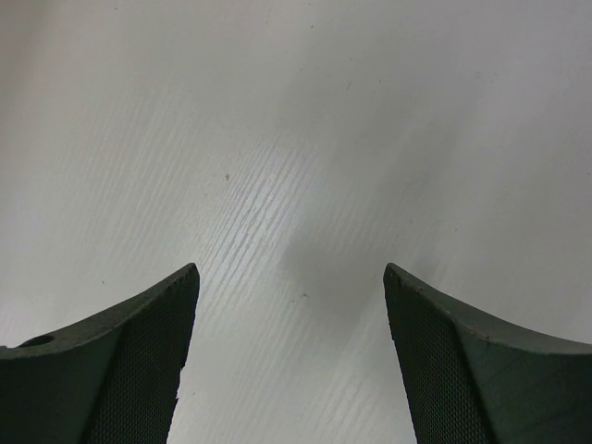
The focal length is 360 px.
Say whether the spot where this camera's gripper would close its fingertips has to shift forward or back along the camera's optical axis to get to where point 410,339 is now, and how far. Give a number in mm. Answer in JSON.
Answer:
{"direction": "back", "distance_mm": 34}

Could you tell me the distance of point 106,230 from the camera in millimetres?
234

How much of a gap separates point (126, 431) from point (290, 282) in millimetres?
131

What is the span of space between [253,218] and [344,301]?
0.231 feet

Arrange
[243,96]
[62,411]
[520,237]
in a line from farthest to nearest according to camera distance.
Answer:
[243,96] > [520,237] > [62,411]

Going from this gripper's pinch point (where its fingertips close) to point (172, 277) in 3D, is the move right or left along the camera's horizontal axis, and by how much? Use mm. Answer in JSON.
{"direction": "left", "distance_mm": 42}

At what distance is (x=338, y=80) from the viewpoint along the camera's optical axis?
0.201 meters

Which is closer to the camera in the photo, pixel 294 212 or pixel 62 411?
pixel 62 411

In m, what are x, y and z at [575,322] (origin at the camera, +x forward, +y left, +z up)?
(0.179, -0.141, -0.050)

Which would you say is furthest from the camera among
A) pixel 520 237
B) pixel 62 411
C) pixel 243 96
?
pixel 243 96

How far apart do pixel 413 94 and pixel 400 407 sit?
171 millimetres

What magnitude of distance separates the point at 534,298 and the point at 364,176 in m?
0.107

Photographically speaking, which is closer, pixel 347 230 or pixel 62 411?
pixel 62 411

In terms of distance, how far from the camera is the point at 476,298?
189mm

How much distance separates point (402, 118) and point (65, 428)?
0.619 ft

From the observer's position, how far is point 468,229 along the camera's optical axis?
189mm

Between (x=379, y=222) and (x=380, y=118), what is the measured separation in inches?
2.23

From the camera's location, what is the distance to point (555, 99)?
179 millimetres

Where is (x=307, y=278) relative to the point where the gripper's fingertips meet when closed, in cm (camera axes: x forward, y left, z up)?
(5.8, -1.0, -1.1)

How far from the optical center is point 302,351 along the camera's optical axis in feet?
0.685

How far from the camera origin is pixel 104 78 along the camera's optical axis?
0.232m

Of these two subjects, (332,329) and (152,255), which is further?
(152,255)

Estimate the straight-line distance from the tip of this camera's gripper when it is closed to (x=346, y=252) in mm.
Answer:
62

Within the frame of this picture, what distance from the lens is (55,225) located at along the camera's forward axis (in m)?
0.242

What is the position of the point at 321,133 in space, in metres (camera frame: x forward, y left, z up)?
(0.204, -0.015, 0.050)

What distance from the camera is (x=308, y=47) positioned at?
204 millimetres

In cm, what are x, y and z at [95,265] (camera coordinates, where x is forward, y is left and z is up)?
(23.6, 13.1, -2.8)
